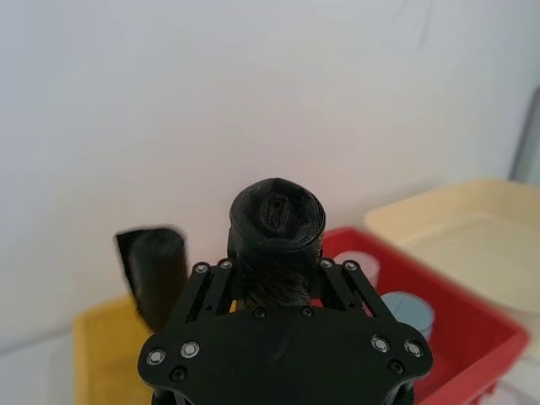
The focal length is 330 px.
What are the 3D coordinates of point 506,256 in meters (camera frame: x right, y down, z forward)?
(0.393, 0.086, 0.543)

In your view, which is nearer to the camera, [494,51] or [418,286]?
[418,286]

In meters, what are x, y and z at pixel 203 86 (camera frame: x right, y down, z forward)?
(-0.074, -0.133, 0.375)

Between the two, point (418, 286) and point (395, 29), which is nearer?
point (418, 286)

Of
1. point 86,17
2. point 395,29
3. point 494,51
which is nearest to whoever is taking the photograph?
point 86,17

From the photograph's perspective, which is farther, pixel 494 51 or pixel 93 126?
pixel 494 51

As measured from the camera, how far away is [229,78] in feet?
1.258

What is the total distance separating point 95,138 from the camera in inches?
13.59

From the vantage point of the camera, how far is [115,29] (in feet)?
1.036

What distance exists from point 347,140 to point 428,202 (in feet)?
0.655

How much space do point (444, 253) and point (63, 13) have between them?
1.914 feet

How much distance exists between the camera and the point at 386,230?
0.519 meters

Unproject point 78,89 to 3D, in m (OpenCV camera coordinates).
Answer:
(-0.187, -0.112, 0.323)

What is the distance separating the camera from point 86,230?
1.244ft

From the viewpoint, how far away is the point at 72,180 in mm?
351

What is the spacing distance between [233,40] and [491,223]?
1.922 feet

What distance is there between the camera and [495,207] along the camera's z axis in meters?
0.670

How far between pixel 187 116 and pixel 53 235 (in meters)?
0.200

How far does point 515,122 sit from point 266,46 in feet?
1.980

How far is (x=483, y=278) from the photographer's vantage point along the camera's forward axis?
1.588 ft

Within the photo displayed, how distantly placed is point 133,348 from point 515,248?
2.003 feet

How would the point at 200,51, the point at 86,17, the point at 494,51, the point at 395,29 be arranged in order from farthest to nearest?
the point at 494,51 → the point at 395,29 → the point at 200,51 → the point at 86,17

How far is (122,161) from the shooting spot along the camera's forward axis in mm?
367
